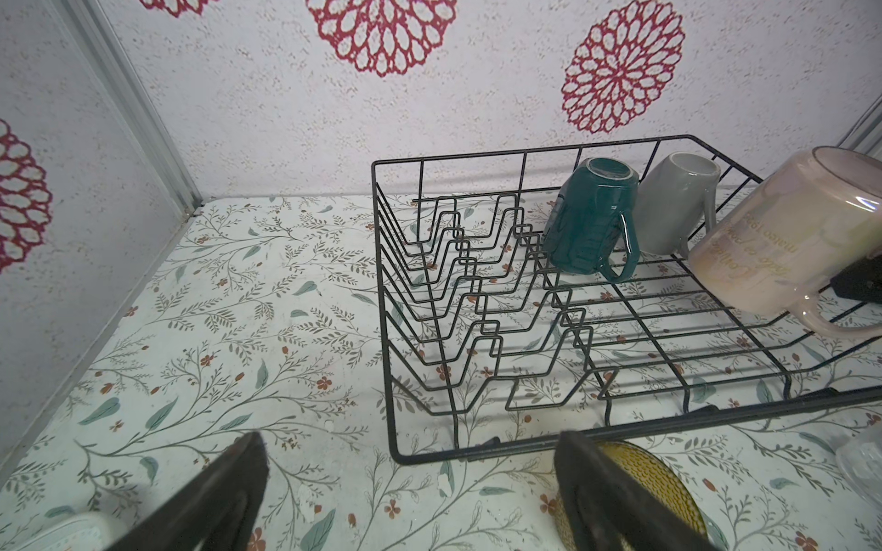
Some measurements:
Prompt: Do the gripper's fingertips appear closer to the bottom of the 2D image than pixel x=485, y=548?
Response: No.

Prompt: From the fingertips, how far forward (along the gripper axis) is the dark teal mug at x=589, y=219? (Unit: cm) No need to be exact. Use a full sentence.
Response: Ignoring sideways offset, the dark teal mug at x=589, y=219 is ahead of the fingertips along the approach axis by 26 centimeters.

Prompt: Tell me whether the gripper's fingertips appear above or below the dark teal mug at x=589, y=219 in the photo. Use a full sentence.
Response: The gripper's fingertips appear below the dark teal mug at x=589, y=219 in the photo.

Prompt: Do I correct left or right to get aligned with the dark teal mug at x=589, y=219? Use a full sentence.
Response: Relative to the end effector, the dark teal mug at x=589, y=219 falls on the right.

